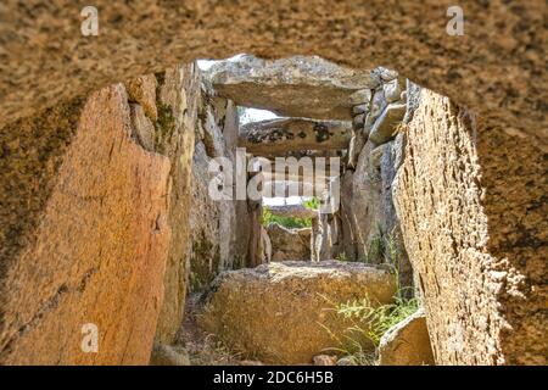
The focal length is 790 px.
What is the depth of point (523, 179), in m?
2.817
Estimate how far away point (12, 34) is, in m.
2.488
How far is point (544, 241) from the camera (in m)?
2.800
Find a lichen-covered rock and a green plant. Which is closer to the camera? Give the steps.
Lichen-covered rock: at (179, 187), depth ≈ 362.4 cm
Green plant: at (369, 326), depth ≈ 431.5 cm
Compare the depths: 362.4 < 431.5
Closer to the camera: lichen-covered rock
